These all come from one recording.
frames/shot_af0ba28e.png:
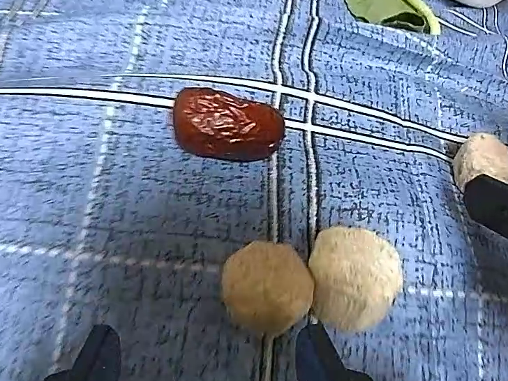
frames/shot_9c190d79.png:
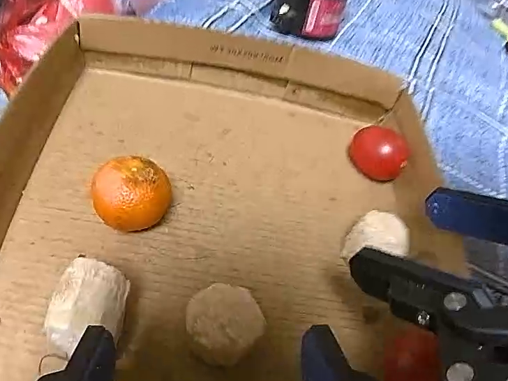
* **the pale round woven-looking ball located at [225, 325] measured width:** 1 inch
